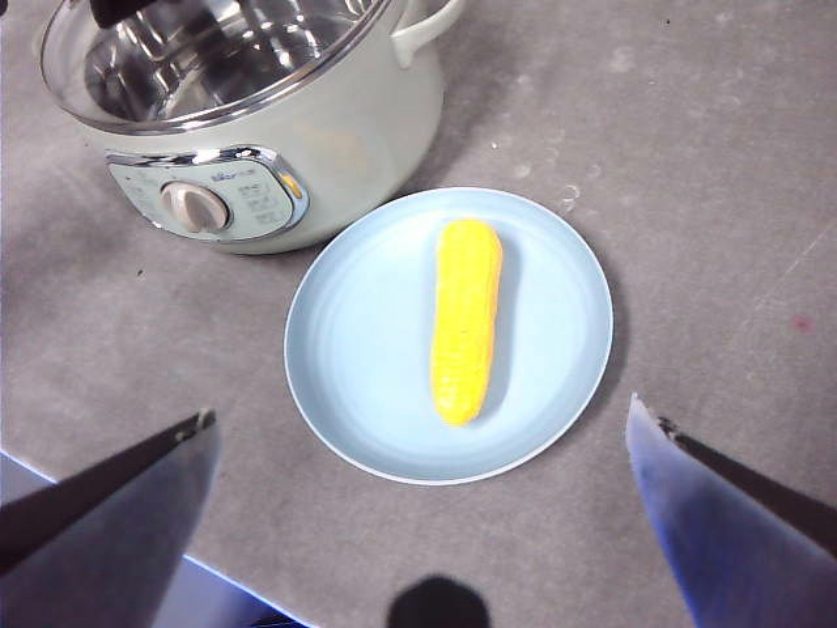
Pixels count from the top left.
The plate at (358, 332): left or right of the hand?
Left
From fingertips to the yellow corn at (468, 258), what's the distance?
Approximately 23.1 cm
How far forward is the plate, measured from the fingertips along where the gripper points?
Approximately 23.8 cm
Would the hand remain short of the knob following a 40 cm forward move along its axis? Write 1 for yes and 0 for no.
0
Relative to where the hand is now, is the lid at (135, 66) left or right?
Left
which way to nudge the arm for the knob, left or right
Left
Distance the end effector must still advance to draw even with the lid?
Approximately 35.2 cm
